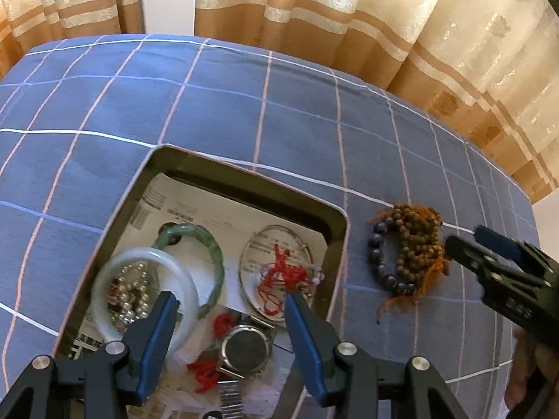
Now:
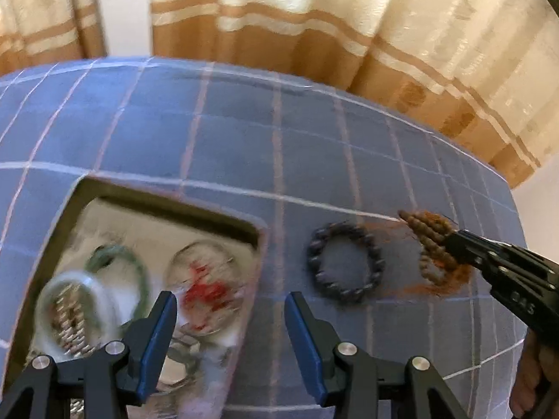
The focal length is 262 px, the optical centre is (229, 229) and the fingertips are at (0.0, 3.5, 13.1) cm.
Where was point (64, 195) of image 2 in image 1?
[134, 165]
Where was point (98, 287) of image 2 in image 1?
[172, 266]
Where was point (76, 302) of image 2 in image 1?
[139, 282]
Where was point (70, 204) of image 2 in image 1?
[142, 175]
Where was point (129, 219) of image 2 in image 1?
[200, 198]
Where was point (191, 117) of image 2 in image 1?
[258, 102]
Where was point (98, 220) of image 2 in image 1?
[166, 196]
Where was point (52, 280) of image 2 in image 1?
[115, 257]
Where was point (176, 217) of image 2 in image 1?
[250, 199]
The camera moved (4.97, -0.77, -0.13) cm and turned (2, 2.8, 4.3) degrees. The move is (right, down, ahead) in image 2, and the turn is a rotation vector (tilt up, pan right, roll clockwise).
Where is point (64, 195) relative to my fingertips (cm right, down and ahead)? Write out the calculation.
In image 1: (134, 165)
Lens distortion: too large to triangulate
Depth ≈ 21.4 cm
Right of the camera ≈ -15.8 cm
Down from the camera ≈ -3.3 cm
Offset = (right, down, depth) - fingertips = (-15.8, -3.3, 21.4) - (0.0, 3.5, 13.1) = (-15.8, -6.8, 8.3) cm
Would closing now pinch that exact spot? no
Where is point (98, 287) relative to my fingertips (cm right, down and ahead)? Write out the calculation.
In image 1: (172, 266)
Lens distortion: too large to triangulate
Depth ≈ 16.4 cm
Right of the camera ≈ -9.1 cm
Down from the camera ≈ 4.1 cm
Offset = (right, down, depth) - fingertips = (-9.1, 4.1, 16.4) - (0.0, 3.5, 13.1) = (-9.1, 0.6, 3.3) cm
Would closing now pinch that exact spot? no
